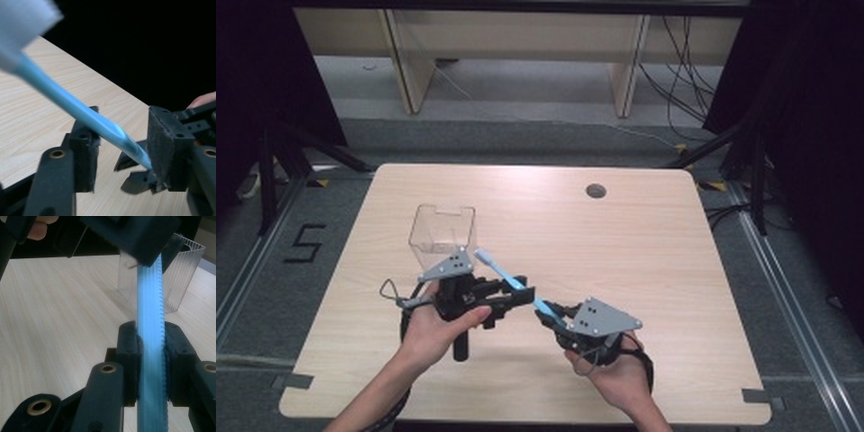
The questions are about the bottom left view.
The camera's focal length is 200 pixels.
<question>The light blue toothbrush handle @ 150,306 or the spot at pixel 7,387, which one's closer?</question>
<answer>The light blue toothbrush handle @ 150,306</answer>
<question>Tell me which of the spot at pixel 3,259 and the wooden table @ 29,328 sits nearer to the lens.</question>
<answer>The spot at pixel 3,259</answer>
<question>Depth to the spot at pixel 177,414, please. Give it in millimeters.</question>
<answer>190 millimetres</answer>
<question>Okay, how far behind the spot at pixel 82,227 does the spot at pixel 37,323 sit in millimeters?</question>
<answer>129 millimetres</answer>
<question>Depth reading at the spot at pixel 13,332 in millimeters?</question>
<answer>261 millimetres</answer>
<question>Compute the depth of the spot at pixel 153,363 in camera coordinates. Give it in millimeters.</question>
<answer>74 millimetres</answer>
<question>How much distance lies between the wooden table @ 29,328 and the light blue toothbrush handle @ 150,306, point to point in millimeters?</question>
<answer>223 millimetres</answer>
